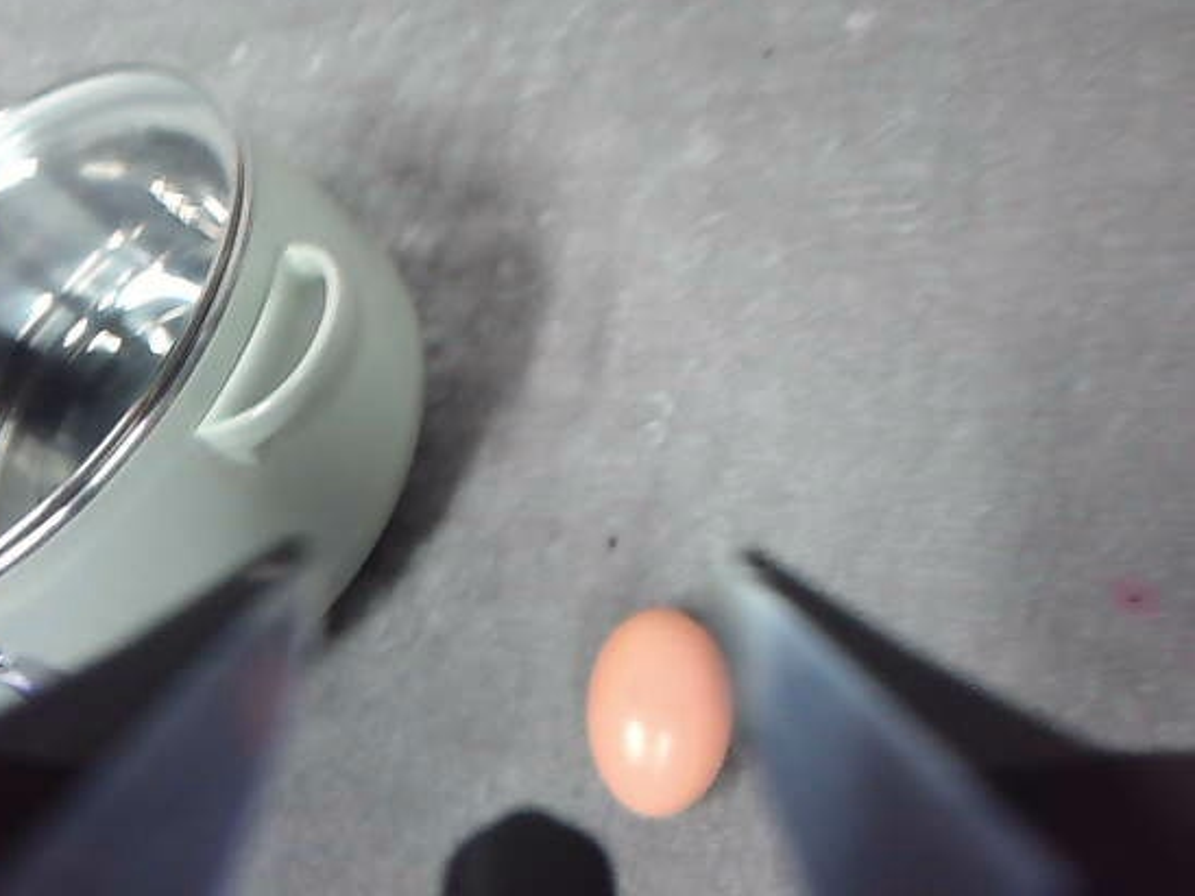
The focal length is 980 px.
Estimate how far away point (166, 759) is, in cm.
8.5
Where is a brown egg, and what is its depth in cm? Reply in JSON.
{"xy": [659, 711], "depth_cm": 28.2}
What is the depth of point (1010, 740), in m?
0.081
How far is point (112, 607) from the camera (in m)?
0.308
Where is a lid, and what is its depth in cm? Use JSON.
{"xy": [9, 308], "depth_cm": 42.4}
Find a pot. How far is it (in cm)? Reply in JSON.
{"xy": [112, 356], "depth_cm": 44.2}
